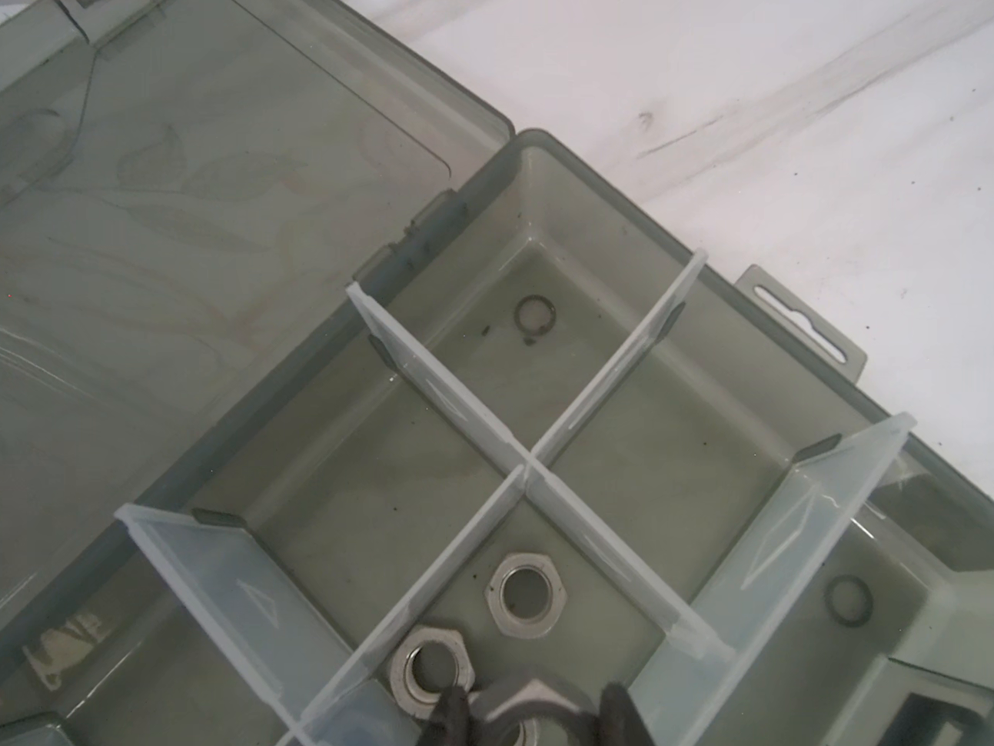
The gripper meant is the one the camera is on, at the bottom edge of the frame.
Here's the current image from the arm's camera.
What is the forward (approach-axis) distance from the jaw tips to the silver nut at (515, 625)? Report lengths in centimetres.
roughly 5.8 cm

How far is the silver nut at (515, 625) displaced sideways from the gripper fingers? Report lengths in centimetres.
left by 0.5 cm

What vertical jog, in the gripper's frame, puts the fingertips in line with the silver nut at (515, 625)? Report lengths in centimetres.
down by 4.0 cm

